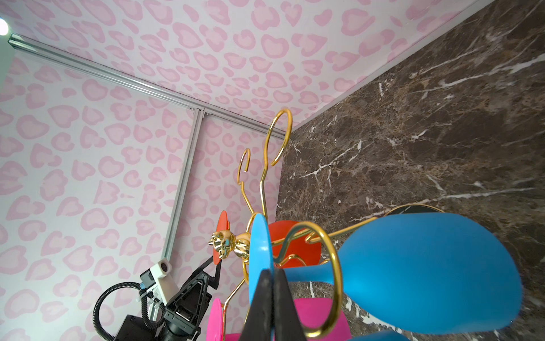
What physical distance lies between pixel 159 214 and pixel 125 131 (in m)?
0.305

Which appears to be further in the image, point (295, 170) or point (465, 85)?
point (295, 170)

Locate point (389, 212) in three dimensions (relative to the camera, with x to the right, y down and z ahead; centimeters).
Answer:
(22.7, 7.3, 36.5)

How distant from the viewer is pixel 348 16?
1.281 feet

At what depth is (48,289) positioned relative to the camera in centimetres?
57.0

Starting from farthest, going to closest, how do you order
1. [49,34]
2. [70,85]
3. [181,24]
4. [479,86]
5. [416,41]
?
[70,85], [49,34], [181,24], [416,41], [479,86]

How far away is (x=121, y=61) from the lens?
63.1 cm

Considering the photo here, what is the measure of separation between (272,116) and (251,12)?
0.415 m

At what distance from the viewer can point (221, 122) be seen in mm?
839

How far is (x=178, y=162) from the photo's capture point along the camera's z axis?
2.472 feet

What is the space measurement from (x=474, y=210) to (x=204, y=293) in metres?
0.448

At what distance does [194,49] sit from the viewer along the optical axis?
1.768 ft

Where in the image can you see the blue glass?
[428,272]

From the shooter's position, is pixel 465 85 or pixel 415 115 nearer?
pixel 465 85

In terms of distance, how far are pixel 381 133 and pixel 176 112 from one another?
0.726 metres

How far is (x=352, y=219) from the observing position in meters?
0.451

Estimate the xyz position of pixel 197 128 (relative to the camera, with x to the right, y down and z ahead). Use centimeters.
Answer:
(-29.2, -16.0, 76.7)

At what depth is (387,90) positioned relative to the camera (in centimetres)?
43.4
